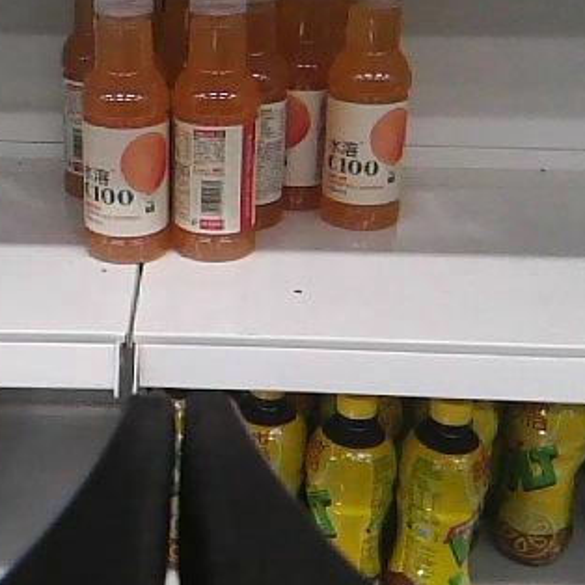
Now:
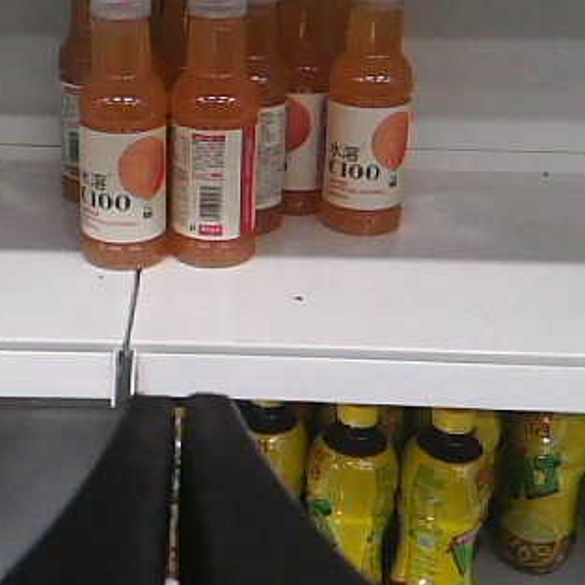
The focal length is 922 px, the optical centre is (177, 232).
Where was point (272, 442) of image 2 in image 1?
[272, 434]
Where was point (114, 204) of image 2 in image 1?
[117, 198]
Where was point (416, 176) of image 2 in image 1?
[414, 172]
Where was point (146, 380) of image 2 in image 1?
[148, 371]
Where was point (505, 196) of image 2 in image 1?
[503, 192]
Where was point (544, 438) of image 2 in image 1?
[541, 431]
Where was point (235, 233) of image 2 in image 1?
[236, 228]
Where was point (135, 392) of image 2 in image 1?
[137, 384]
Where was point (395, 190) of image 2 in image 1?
[394, 186]
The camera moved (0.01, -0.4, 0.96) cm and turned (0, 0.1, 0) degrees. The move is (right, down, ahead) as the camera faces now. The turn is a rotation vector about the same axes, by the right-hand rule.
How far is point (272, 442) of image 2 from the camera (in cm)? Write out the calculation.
In image 1: (272, 434)
Lens distortion: small
With the camera's turn undone = (272, 434) rotated by (0, -0.1, 0) degrees = (270, 434)
Parallax in y = 434 - 442 = -8 px, too small to triangulate
Depth ≈ 69.8 cm
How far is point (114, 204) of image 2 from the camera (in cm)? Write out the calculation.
In image 1: (117, 198)
Lens distortion: small
With the camera's turn undone = (117, 198) rotated by (0, -0.1, 0) degrees = (115, 198)
Parallax in y = 198 - 204 = -6 px, too small to triangulate
Depth ≈ 64.5 cm
